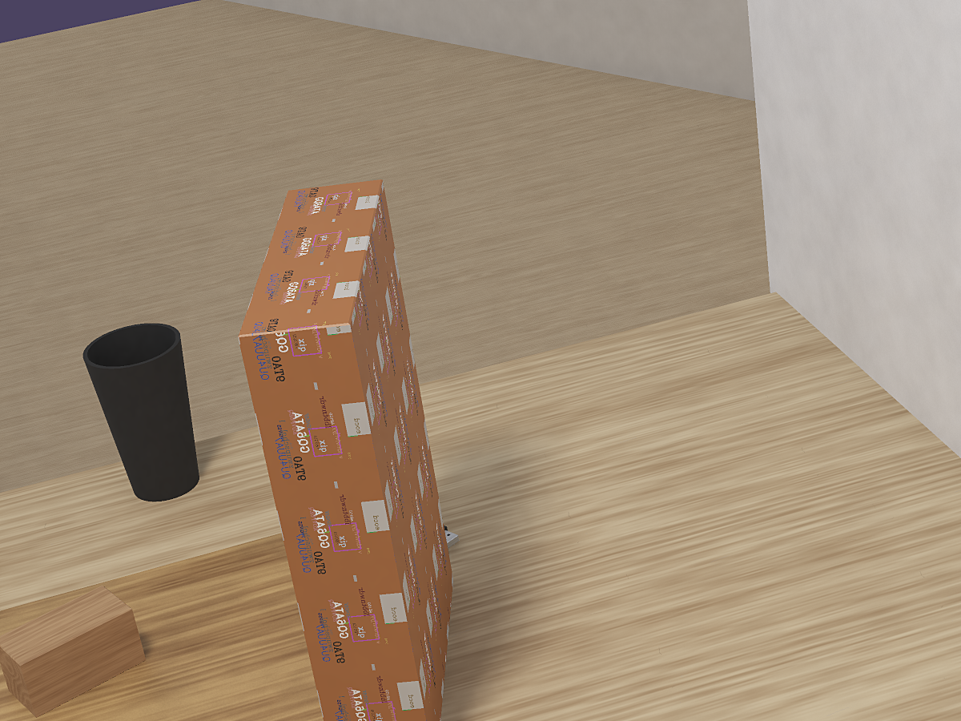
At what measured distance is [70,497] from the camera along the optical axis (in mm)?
1333

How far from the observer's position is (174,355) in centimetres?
126.9

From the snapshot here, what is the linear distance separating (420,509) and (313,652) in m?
0.120

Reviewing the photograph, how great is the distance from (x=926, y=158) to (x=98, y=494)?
614 mm

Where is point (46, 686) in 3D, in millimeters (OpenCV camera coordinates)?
(-254, 191, 1099)

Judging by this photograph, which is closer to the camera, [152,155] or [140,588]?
[140,588]

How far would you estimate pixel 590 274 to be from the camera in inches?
133.53

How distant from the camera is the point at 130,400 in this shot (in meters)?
1.265

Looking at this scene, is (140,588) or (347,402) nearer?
(347,402)

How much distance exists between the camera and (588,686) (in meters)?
1.055

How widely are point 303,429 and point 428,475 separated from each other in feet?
0.661

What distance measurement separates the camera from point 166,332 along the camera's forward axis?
130.2 centimetres

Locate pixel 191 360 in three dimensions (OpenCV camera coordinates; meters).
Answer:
(-0.509, -0.001, 3.308)

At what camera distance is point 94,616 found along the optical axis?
111.8 centimetres

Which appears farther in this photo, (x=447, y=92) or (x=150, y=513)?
(x=447, y=92)

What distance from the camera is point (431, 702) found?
1.016m

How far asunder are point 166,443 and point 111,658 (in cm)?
20.6
